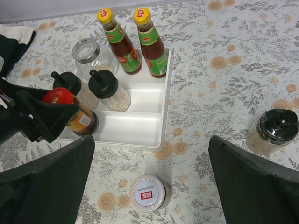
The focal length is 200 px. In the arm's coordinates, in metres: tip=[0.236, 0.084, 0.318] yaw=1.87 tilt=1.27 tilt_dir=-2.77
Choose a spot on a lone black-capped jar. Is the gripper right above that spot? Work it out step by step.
Lone black-capped jar: pixel (276, 131)
Where the gripper would land: (186, 176)
Error right in the image ≈ 0.157 m
Error up in the image ≈ 0.056 m
Image right, in the arm's axes = (cos(yaw), sin(yaw)) = (cos(1.87), sin(1.87)) = (-0.295, 0.956)
Image up, in the arm's axes = (-sin(yaw), cos(yaw)) = (-0.956, -0.295)
Move = error right * image right + error up * image up = 0.157 * (-0.295, 0.956) + 0.056 * (-0.956, -0.295) = (-0.100, 0.134) m
New position = tip + move = (0.236, 0.084) + (-0.100, 0.134) = (0.136, 0.218) m
Length of the move = sqrt((-0.100)^2 + 0.134^2) = 0.167 m
Lined up (within 0.02 m)? 0.167 >= 0.02, so no
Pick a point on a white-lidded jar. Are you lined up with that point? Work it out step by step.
White-lidded jar: pixel (148, 192)
Where the gripper would land: (186, 176)
Error right in the image ≈ -0.058 m
Error up in the image ≈ -0.032 m
Image right, in the arm's axes = (cos(yaw), sin(yaw)) = (cos(1.87), sin(1.87)) = (-0.295, 0.956)
Image up, in the arm's axes = (-sin(yaw), cos(yaw)) = (-0.956, -0.295)
Move = error right * image right + error up * image up = -0.058 * (-0.295, 0.956) + (-0.032) * (-0.956, -0.295) = (0.048, -0.046) m
New position = tip + move = (0.236, 0.084) + (0.048, -0.046) = (0.284, 0.038) m
Length of the move = sqrt(0.048^2 + (-0.046)^2) = 0.066 m
Lined up (within 0.02 m)? 0.066 >= 0.02, so no
